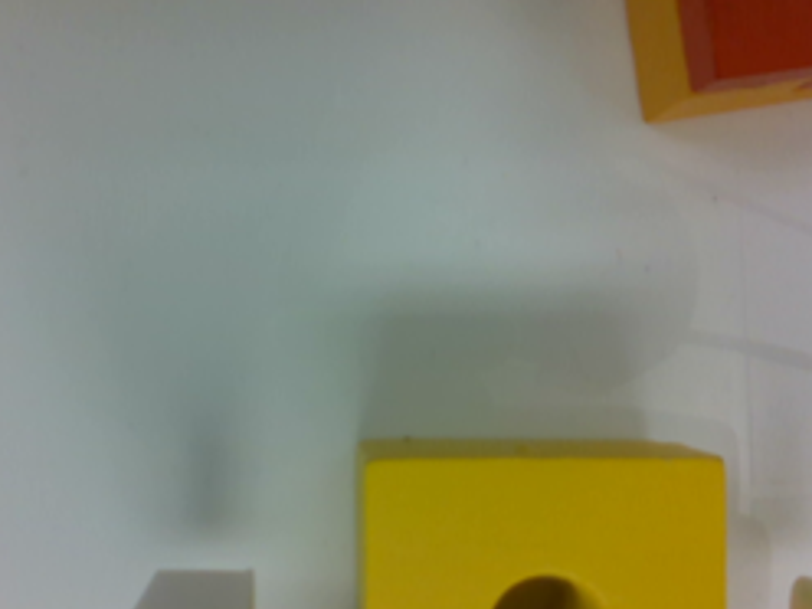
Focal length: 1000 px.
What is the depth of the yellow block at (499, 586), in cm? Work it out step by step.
True span ≈ 5.0 cm
Endpoints: (365, 586), (725, 586)
Span in pixels = 725 − 365 = 360 px
Distance from the camera = focal length × true span / span in pixels = 1000 × 5.0 / 360 = 13.9 cm
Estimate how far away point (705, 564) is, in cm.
14.0
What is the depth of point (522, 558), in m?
0.140
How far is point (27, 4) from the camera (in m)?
0.167
